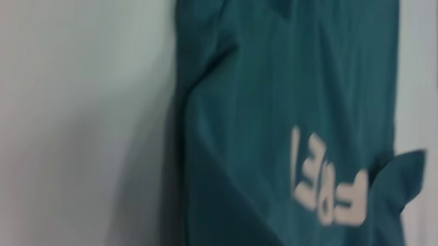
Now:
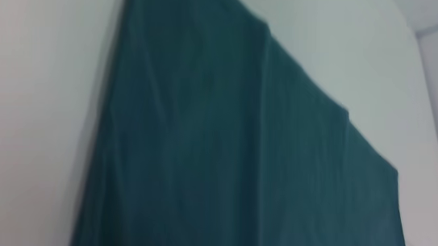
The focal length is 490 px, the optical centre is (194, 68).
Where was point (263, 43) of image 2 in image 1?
out of view
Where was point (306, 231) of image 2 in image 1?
out of view
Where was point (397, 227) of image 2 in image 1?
[401, 4]
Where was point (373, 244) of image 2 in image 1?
[383, 5]
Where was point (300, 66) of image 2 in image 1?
out of view
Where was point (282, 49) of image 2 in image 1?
out of view
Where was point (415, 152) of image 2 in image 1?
out of view
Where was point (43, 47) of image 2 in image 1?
out of view
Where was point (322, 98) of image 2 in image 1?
out of view
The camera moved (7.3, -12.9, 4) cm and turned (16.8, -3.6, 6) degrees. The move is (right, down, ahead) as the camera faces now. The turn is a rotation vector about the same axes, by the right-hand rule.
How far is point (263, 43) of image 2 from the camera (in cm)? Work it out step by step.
In image 1: out of view, so can't triangulate
Depth: about 51.7 cm
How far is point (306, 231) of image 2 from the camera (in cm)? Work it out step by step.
In image 1: out of view, so can't triangulate
Depth: about 46.4 cm
